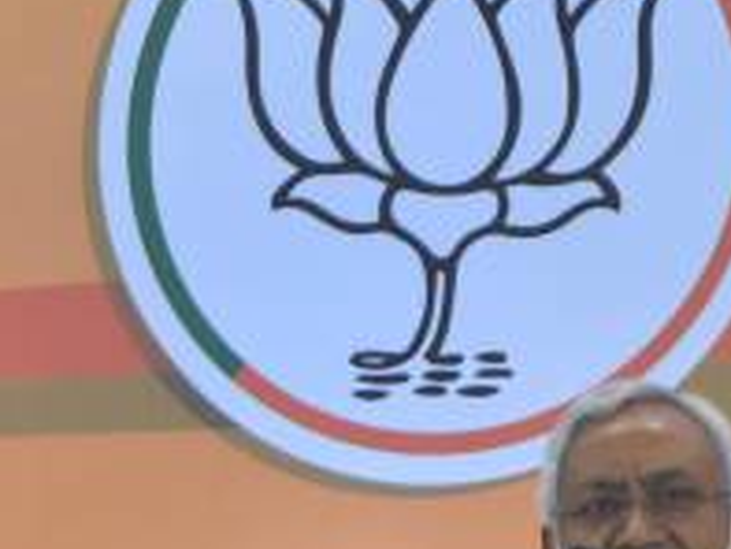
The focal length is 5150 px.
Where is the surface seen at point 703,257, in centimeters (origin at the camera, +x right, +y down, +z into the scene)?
(58, -3, 889)

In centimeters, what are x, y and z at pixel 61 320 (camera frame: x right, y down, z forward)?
(-55, 8, 927)

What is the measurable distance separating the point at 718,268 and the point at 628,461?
0.97m

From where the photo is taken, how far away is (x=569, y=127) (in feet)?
29.5

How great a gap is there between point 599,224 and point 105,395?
956 millimetres

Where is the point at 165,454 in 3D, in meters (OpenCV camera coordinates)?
(-0.36, 0.32, 9.16)

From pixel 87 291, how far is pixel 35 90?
39cm

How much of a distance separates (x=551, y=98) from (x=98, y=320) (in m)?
0.92

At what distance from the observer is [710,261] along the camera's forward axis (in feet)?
29.1

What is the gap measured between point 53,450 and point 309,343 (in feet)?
1.75

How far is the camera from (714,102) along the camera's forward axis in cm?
890

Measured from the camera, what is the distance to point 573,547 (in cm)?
798

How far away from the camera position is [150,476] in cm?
917

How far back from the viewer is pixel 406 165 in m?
9.10

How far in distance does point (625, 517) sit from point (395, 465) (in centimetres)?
118

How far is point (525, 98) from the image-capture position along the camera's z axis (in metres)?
9.07

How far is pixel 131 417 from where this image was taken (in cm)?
920

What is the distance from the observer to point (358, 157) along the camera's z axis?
9.13 m
